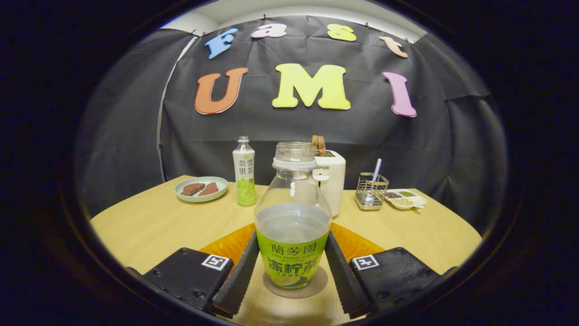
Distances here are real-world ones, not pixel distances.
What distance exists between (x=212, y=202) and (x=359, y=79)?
2.786 ft

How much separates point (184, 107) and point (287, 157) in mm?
854

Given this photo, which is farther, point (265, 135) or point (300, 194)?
point (265, 135)

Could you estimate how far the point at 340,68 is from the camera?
535 mm

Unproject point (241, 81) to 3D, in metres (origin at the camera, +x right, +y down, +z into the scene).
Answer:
(-0.254, -0.476, 0.564)

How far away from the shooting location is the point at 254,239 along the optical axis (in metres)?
0.11

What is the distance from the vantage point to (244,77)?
56.0 cm

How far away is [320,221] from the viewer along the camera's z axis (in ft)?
0.33

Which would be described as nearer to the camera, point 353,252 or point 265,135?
point 353,252

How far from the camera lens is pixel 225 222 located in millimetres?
302

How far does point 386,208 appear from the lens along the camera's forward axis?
376mm

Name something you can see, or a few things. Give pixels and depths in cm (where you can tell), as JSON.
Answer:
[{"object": "coaster", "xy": [316, 283]}, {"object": "toaster", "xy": [332, 181], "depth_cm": 31.4}]

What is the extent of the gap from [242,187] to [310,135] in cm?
36.2

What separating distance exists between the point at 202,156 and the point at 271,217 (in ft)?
2.26

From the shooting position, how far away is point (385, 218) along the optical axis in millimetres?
318

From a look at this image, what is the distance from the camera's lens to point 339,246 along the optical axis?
3.68 inches

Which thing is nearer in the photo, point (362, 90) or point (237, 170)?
point (237, 170)

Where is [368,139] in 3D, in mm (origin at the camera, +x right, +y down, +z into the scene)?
(322, -130, 560)
